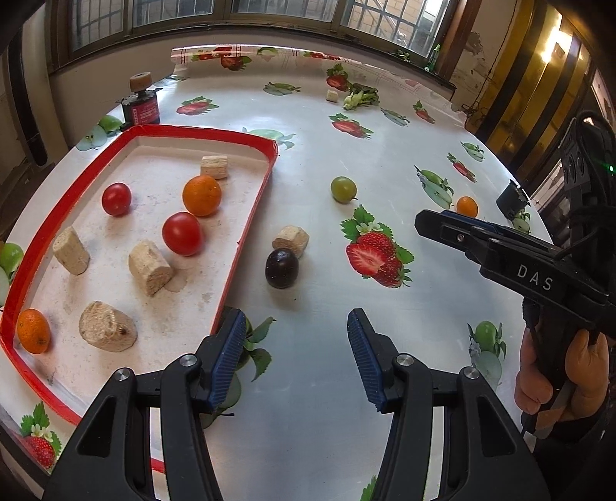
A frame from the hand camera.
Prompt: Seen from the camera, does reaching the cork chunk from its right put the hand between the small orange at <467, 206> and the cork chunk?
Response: yes

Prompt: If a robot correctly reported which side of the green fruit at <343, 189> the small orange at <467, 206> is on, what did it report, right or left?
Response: right

